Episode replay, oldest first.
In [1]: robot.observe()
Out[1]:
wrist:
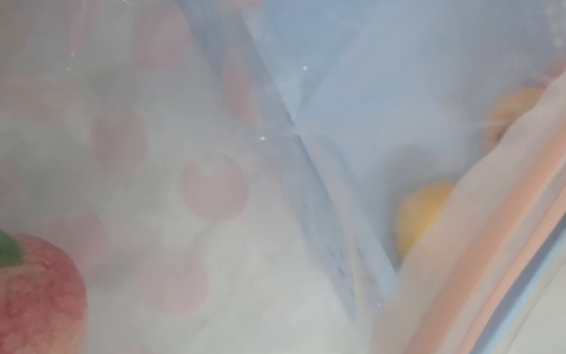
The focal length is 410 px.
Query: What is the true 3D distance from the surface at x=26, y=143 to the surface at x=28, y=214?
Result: 0.027 meters
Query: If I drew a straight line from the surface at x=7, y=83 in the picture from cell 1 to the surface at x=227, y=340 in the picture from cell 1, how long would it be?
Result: 0.144 meters
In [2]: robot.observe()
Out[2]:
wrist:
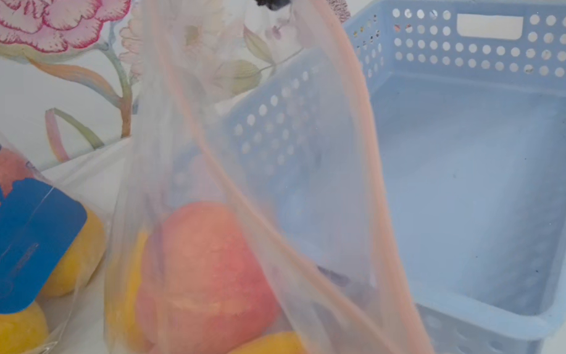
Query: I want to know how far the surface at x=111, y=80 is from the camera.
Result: 0.546 meters
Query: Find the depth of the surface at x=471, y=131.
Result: 0.358 meters
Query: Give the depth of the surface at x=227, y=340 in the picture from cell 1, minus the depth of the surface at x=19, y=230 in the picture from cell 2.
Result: -0.083 meters
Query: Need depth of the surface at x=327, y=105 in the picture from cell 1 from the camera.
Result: 0.264 meters
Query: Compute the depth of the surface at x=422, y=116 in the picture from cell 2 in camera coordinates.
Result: 0.396 meters
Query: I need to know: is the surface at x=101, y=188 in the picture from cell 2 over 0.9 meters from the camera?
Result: nope
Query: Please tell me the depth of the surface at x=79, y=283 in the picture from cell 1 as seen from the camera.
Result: 0.203 meters
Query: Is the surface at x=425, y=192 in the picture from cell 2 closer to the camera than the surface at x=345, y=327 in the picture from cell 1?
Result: nope
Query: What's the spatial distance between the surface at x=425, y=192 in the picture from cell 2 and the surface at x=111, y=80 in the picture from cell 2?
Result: 0.398 meters
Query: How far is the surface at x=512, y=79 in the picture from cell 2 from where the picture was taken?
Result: 0.388 meters
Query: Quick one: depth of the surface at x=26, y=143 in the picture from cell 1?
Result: 0.199 meters
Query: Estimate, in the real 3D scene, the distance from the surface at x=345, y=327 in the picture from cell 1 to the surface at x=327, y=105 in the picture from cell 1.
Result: 0.132 meters
